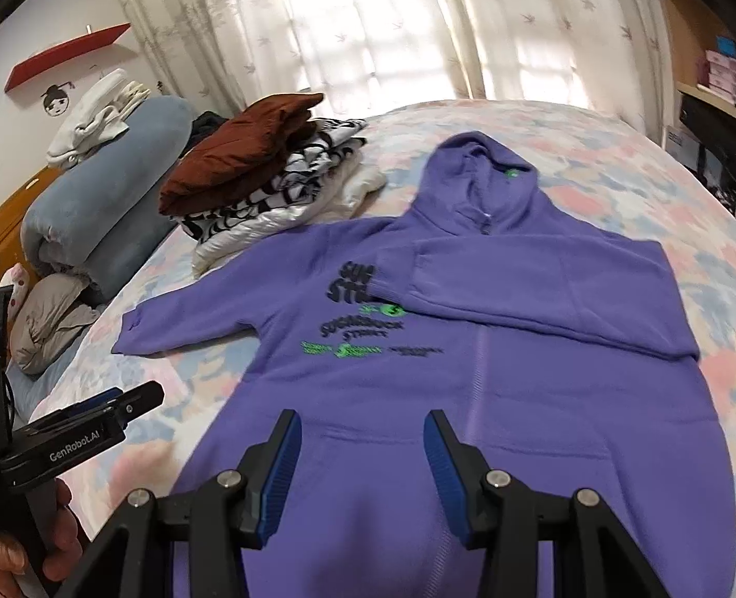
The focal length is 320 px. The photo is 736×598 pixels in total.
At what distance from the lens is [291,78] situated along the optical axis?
118.3cm

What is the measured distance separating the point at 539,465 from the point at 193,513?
0.214 meters

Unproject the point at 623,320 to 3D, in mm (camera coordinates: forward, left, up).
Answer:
(248, -261, -13)

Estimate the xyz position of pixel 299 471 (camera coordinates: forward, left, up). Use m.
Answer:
(0.215, 0.053, -0.131)

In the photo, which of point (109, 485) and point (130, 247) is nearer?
point (109, 485)

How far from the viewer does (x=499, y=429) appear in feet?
0.688

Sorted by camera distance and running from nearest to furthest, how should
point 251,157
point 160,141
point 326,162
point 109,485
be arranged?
1. point 109,485
2. point 251,157
3. point 326,162
4. point 160,141

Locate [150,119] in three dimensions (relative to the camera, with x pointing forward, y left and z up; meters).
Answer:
(0.665, 0.627, 0.554)

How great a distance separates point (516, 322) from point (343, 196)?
0.346 m

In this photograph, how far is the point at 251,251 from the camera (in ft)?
1.507

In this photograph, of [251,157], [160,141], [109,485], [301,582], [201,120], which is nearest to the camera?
[301,582]

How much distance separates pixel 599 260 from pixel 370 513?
0.369 meters

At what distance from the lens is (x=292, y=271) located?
0.435 m

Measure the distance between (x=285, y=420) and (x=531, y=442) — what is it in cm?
18.4

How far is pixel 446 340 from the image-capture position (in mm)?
292

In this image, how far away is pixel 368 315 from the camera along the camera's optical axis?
0.347 metres

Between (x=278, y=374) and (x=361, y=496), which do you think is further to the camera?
(x=278, y=374)

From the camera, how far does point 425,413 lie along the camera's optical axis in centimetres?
23.7

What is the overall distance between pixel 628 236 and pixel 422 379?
392 mm

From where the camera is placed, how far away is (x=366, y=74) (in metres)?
1.132

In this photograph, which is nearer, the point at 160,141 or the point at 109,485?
the point at 109,485

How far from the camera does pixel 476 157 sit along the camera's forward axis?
21.24 inches

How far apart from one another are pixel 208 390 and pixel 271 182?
0.286 meters
